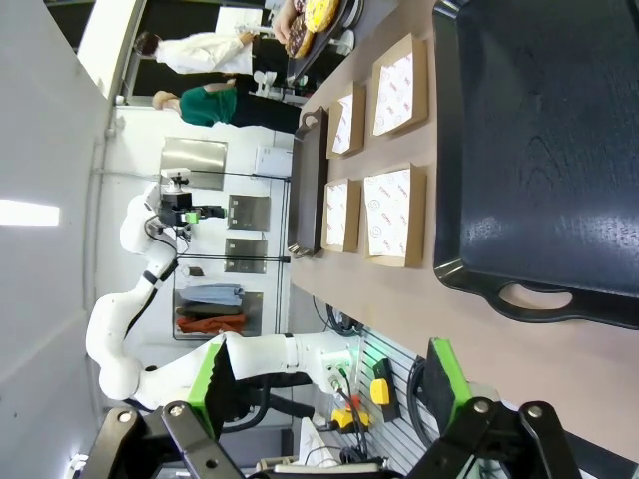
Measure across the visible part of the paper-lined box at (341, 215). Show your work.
Physical size ~ 14.6 cm
Edges: (339, 252), (344, 180)
Apparent size = sqrt((344 - 339)**2 + (252 - 180)**2) = 72 px
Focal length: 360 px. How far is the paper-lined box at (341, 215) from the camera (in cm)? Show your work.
Depth = focal length * physical size / apparent size = 360 * 14.6 / 72 = 73.0 cm
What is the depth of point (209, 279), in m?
4.10
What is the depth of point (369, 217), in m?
0.58
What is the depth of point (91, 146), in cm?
321.5
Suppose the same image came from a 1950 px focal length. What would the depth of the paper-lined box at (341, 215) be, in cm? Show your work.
Depth = focal length * physical size / apparent size = 1950 * 14.6 / 72 = 395.4 cm
